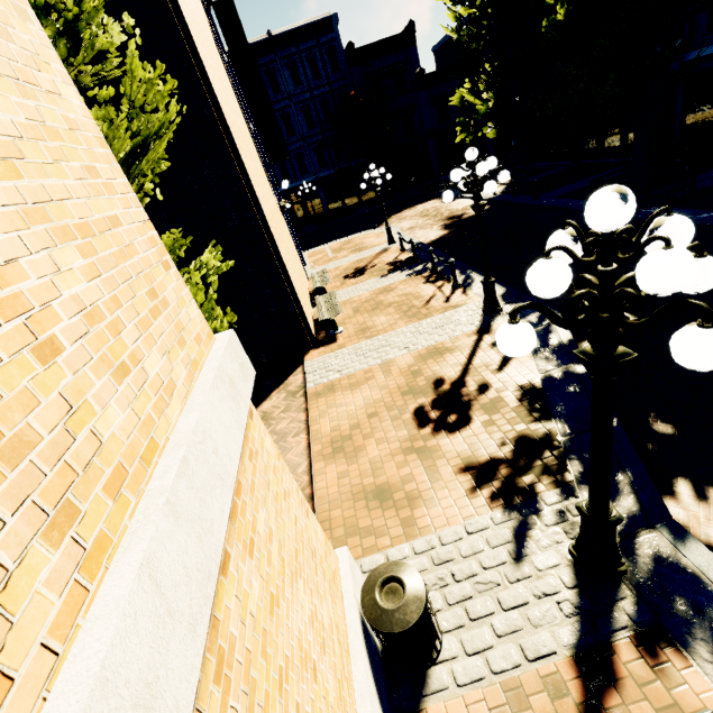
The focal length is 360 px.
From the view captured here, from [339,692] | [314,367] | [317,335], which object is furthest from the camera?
[317,335]

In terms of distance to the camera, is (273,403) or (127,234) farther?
(273,403)

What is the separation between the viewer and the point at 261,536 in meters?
2.09

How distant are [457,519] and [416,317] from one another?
6326mm

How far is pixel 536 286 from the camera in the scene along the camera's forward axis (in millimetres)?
2159

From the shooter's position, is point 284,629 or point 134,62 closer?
point 284,629

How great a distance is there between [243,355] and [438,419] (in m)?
4.49

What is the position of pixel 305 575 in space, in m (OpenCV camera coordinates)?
(-0.37, 1.58, 2.60)

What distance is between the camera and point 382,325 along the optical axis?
33.8 ft

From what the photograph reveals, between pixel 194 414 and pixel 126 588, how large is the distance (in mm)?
792

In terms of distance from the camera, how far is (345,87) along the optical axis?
1148 inches

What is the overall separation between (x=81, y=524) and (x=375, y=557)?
419 cm

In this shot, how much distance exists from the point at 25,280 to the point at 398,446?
5.51m

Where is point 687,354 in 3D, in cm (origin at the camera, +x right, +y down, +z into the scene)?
(163, -1, 176)

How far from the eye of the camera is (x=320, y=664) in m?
2.29

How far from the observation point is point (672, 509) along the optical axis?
4085mm

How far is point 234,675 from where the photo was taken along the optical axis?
1.41 meters

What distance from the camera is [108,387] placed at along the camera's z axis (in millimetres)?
1281

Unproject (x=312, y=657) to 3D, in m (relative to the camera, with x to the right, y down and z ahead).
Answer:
(-0.27, 1.85, 2.21)

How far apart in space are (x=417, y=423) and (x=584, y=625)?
3471mm

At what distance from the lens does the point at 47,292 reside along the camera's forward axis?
1.16 meters

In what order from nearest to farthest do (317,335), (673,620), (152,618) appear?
1. (152,618)
2. (673,620)
3. (317,335)

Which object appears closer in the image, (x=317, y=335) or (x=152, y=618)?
(x=152, y=618)
